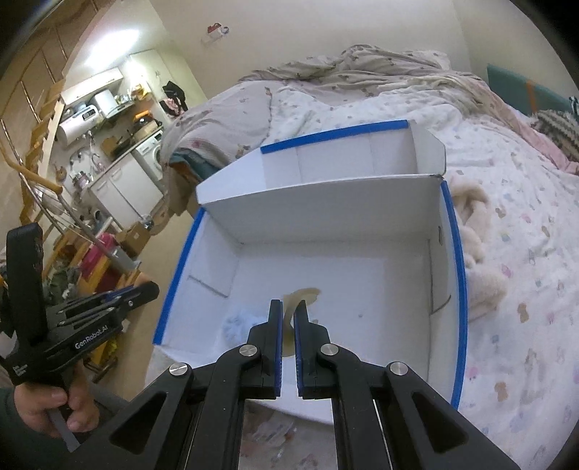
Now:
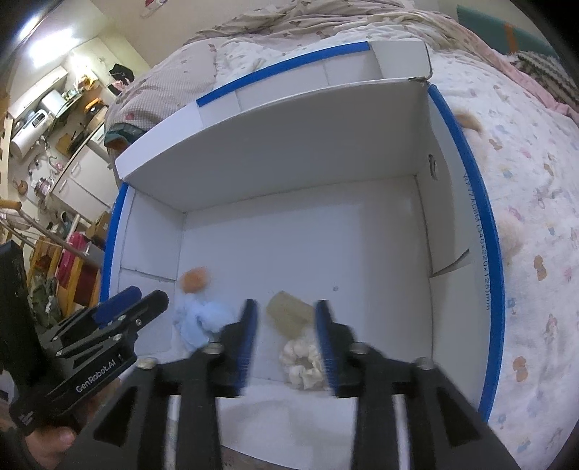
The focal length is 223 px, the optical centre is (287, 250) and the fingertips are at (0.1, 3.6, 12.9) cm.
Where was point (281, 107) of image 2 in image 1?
[335, 185]
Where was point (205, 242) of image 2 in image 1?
[260, 270]
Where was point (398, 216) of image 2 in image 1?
[411, 269]
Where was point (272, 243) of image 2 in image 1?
[315, 279]
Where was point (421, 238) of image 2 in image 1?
[426, 287]
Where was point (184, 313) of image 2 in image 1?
[236, 323]
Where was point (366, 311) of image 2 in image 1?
[378, 337]
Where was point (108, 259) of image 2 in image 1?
[181, 267]
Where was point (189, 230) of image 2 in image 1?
[245, 259]
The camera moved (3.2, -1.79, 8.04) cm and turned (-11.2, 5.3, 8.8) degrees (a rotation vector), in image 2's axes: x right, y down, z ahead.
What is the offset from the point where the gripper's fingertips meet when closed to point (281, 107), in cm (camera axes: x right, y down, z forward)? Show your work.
Match in image 1: (335, 185)
Lens distortion: too large to triangulate
Depth ≈ 14.1 cm
Right of the camera ≈ -0.5 cm
Down from the camera ≈ -10.7 cm
From the fingertips = (right, down, depth) - fingertips = (-0.5, -10.7, 14.1) - (0.1, 3.6, 12.9) = (-0.6, -14.3, 1.2) cm
Would the fingertips close on that exact spot? no
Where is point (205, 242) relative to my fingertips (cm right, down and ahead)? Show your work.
Match in image 1: (260, 270)
Lens distortion: too large to triangulate
Depth ≈ 29.4 cm
Right of the camera ≈ -11.4 cm
Down from the camera ≈ -1.2 cm
From the fingertips = (right, down, depth) - fingertips = (-11.4, -1.2, 29.4) - (0.1, 3.6, 12.9) = (-11.5, -4.8, 16.5) cm
Would the fingertips close on that exact spot? no
